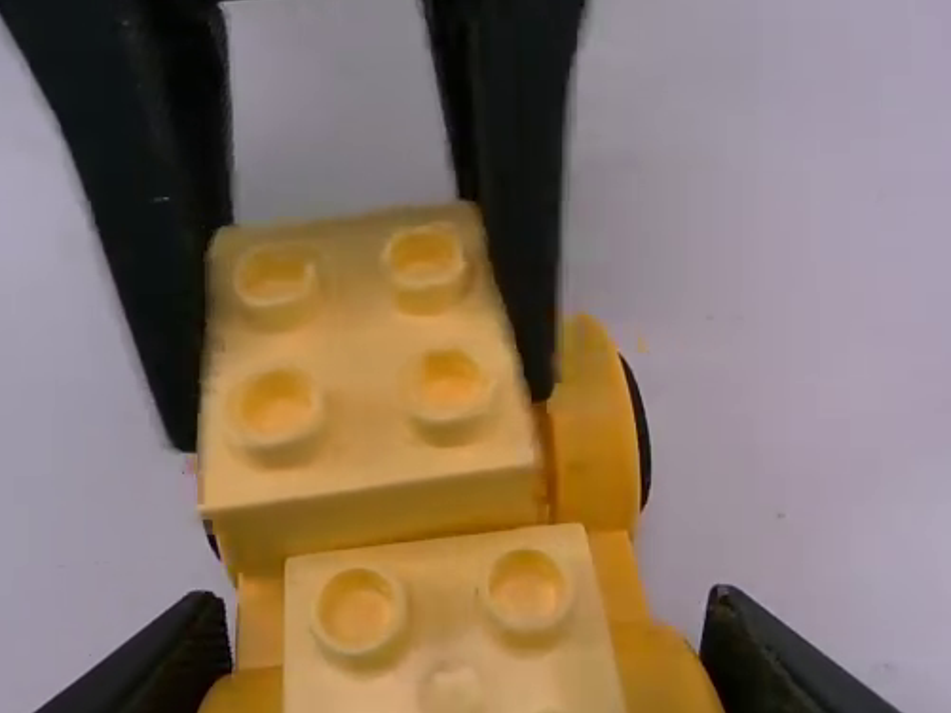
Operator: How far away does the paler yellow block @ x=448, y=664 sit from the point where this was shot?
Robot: Approx. 2.7 inches.
